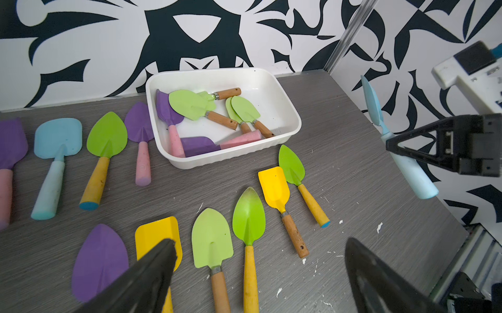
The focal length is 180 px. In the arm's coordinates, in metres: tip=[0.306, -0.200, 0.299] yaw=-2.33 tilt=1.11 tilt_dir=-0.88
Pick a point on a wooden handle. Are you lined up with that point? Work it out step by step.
Wooden handle: pixel (302, 251)
Where the gripper would land, going straight down: (219, 274)
Offset right in the picture ≈ 0.157 m
Offset up in the picture ≈ 0.037 m
Picture right, in the arm's axes = (cos(yaw), sin(yaw)) = (cos(-2.33), sin(-2.33)) = (-0.688, -0.725)
Picture up, in the arm's axes = (-sin(yaw), cos(yaw)) = (0.725, -0.688)
Move = offset right * picture right + offset up * picture up = 0.157 * (-0.688, -0.725) + 0.037 * (0.725, -0.688) = (-0.081, -0.139) m
New position = tip + move = (0.306, -0.200) + (-0.081, -0.139) = (0.225, -0.339) m
Length of the move = sqrt((-0.081)^2 + (-0.139)^2) = 0.161 m
Lined up (within 0.02 m)? 0.161 >= 0.02, so no
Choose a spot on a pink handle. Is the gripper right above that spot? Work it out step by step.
Pink handle: pixel (143, 174)
Where the gripper would land, going straight down: (219, 274)
Offset right in the picture ≈ -0.164 m
Offset up in the picture ≈ 0.149 m
Picture right, in the arm's axes = (cos(yaw), sin(yaw)) = (cos(-2.33), sin(-2.33)) = (-0.688, -0.725)
Picture up, in the arm's axes = (-sin(yaw), cos(yaw)) = (0.725, -0.688)
Move = offset right * picture right + offset up * picture up = -0.164 * (-0.688, -0.725) + 0.149 * (0.725, -0.688) = (0.221, 0.016) m
New position = tip + move = (0.306, -0.200) + (0.221, 0.016) = (0.527, -0.184) m
Length of the move = sqrt(0.221^2 + 0.016^2) = 0.222 m
Lined up (within 0.02 m)? 0.222 >= 0.02, so no
